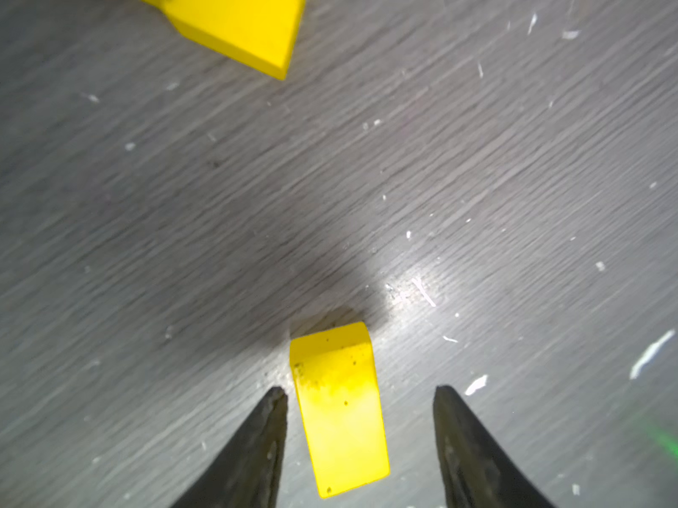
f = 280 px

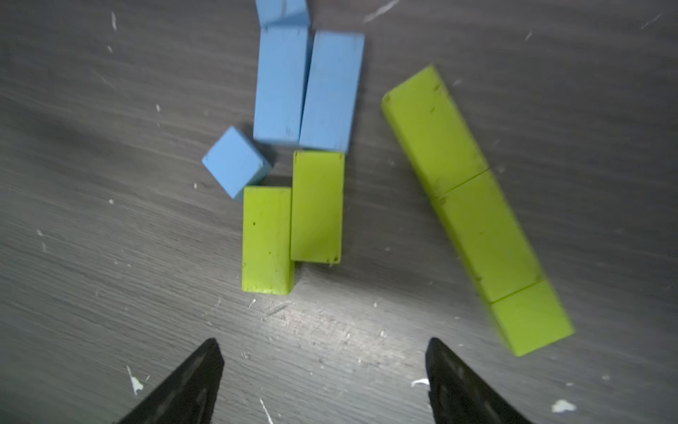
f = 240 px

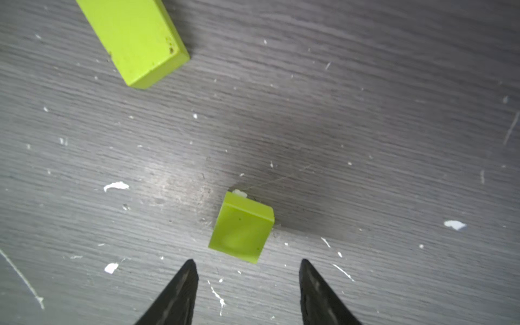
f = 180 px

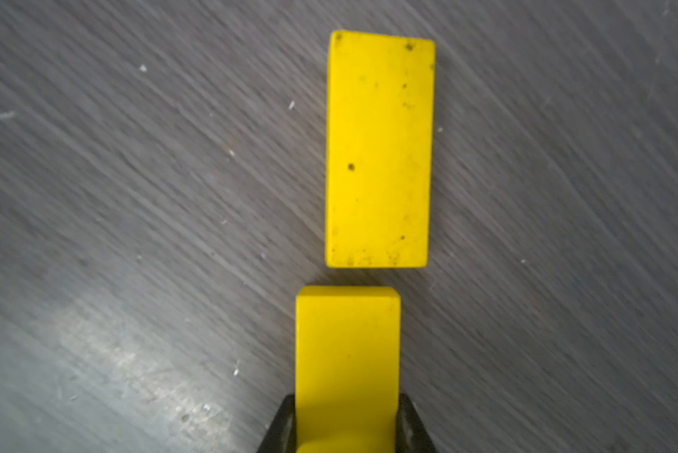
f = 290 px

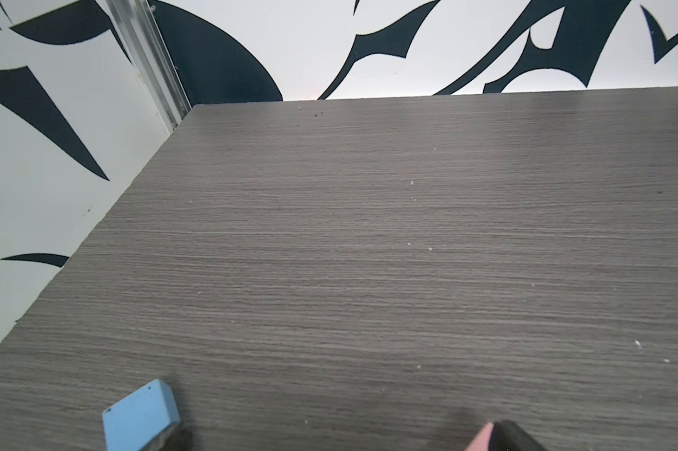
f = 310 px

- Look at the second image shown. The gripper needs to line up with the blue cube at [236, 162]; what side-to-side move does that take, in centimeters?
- The left/right displacement of the blue cube at [236, 162] relative to the tool tip is 5.7 cm to the left.
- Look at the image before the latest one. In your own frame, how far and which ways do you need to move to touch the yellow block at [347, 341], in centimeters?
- Along the gripper's own axes, the yellow block at [347, 341] is offset from the fingertips by 0.2 cm to the left, 2.9 cm up and 0.2 cm back.
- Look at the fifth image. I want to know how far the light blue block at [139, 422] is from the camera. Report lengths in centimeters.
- The light blue block at [139, 422] is at a depth of 14.8 cm.
